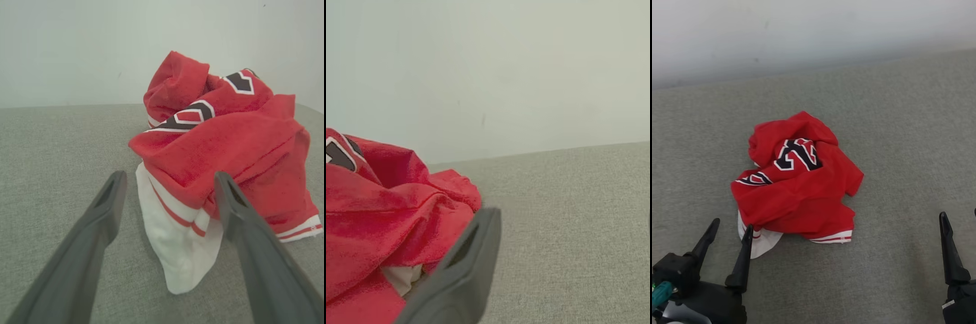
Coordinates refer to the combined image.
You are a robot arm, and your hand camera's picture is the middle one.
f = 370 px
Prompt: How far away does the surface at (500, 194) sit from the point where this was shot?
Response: Estimated at 14.5 in.

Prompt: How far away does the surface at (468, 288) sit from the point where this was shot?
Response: Estimated at 3.3 in.

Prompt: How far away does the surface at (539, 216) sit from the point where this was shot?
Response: Estimated at 12.4 in.

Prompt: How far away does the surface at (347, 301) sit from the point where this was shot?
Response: Estimated at 8.7 in.

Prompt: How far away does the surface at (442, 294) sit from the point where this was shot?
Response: Estimated at 3.2 in.

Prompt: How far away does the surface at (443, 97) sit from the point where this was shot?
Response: Estimated at 26.0 in.

